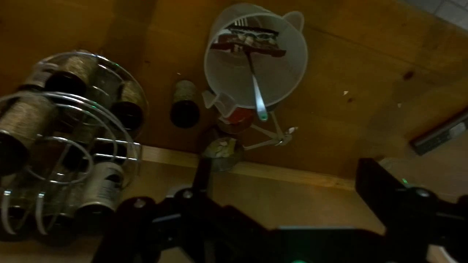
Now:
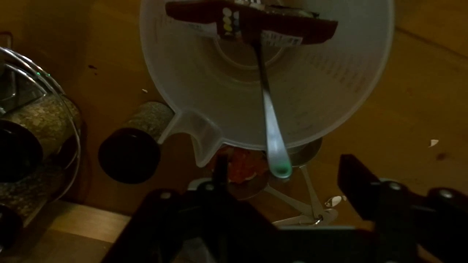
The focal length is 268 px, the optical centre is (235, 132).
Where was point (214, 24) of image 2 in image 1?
[229, 49]
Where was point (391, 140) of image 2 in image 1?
[322, 93]
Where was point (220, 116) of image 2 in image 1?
[233, 92]
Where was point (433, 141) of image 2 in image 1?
[345, 91]
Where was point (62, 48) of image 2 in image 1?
[129, 52]
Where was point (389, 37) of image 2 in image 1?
[306, 60]
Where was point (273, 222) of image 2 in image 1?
[256, 145]
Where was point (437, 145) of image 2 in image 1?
[347, 94]
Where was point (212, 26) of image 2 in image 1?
[228, 50]
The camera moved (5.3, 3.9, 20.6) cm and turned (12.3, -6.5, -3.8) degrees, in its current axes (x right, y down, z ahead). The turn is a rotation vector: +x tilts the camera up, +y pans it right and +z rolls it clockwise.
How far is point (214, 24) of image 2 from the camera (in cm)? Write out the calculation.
Match in image 1: (229, 49)
Lens distortion: small
Corrected for the turn = (229, 49) rotated by (-12.3, 6.5, 3.8) degrees = (263, 110)
Parallax in y = 110 - 24 = 86 px
Pixels from centre = 110 - 132 = -22 px
Depth = (focal length × move down - pixels from centre × move ahead) / parallax = (268 × 3.9 - (-22) × 20.6) / 86 = (1045.2 - (-453.2)) / 86 = 1498.4 / 86 = 17.4 cm
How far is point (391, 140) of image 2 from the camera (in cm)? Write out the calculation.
Match in image 1: (322, 93)
Lens distortion: small
Corrected for the turn = (322, 93) rotated by (-12.3, 6.5, 3.8) degrees = (357, 158)
Parallax in x = 357 - 391 = -34 px
Pixels from centre = 357 - 235 = 122 px
Depth = (focal length × move right - pixels from centre × move ahead) / parallax = (268 × 5.3 - 122 × 20.6) / (-34) = (1420.4 - 2513.2) / (-34) = -1092.8 / (-34) = 32.1 cm
